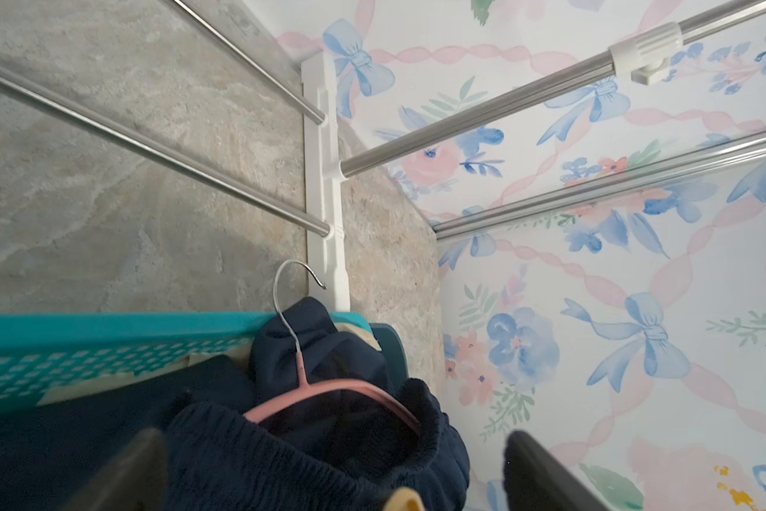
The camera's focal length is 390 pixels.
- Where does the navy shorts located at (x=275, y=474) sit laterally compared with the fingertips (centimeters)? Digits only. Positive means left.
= +3.1
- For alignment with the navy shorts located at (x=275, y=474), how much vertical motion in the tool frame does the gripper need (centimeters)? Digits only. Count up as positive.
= -9.1
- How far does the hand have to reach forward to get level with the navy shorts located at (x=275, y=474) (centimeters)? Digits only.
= 5.1
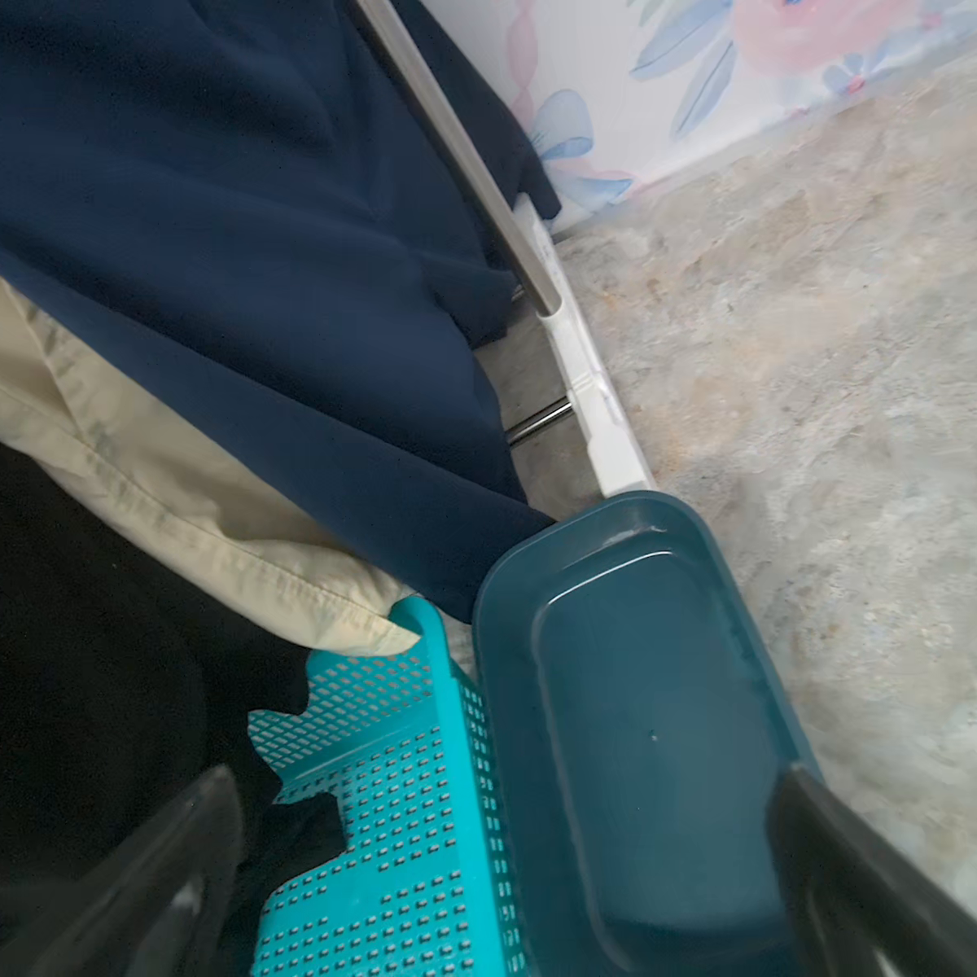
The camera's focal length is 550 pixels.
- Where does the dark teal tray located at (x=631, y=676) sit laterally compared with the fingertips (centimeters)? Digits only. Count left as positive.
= -7.4
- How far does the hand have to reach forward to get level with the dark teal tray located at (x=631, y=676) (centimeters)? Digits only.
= 21.1
